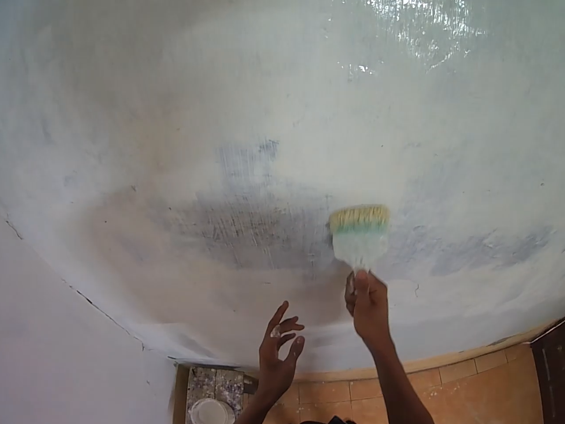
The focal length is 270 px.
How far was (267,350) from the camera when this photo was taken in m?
0.407

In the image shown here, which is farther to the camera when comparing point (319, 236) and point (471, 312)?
point (471, 312)

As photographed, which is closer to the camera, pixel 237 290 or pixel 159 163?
pixel 159 163

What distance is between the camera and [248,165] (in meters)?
0.285

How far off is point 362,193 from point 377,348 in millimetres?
239

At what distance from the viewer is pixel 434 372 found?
126.0cm

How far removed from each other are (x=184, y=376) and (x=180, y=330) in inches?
23.90

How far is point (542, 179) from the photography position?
252 millimetres

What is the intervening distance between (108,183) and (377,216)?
348 millimetres

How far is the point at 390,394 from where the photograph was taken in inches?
13.56

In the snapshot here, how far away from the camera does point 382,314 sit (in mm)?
359

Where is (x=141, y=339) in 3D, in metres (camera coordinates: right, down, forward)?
(-0.531, 0.451, 0.817)

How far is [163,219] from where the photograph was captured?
351 millimetres

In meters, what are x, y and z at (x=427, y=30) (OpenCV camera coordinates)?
(0.117, -0.156, 0.167)

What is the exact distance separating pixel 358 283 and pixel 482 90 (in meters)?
0.291

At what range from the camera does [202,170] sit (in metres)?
0.289

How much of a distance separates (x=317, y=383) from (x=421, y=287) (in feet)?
3.884

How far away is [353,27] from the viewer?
0.175m

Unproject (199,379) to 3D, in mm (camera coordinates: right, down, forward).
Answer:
(-385, 726, 988)

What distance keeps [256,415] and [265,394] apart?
0.193 ft

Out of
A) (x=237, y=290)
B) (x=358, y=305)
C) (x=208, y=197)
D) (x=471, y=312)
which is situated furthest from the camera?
(x=471, y=312)

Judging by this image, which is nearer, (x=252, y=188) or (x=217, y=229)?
(x=252, y=188)

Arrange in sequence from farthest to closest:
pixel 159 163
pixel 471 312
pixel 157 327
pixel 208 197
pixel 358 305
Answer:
1. pixel 157 327
2. pixel 471 312
3. pixel 358 305
4. pixel 208 197
5. pixel 159 163
